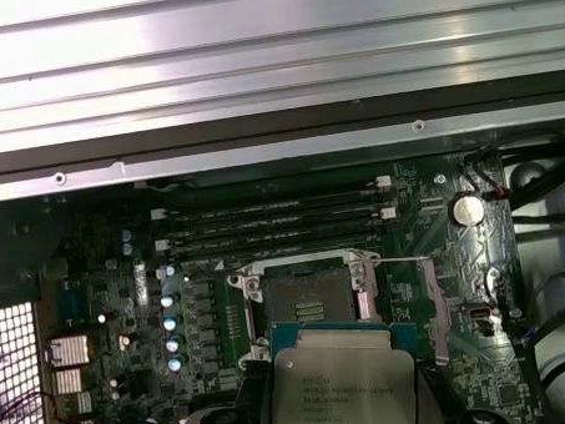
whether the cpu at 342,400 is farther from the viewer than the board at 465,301 No.
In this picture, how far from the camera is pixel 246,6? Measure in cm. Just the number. 36.1
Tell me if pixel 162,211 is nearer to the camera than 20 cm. No.
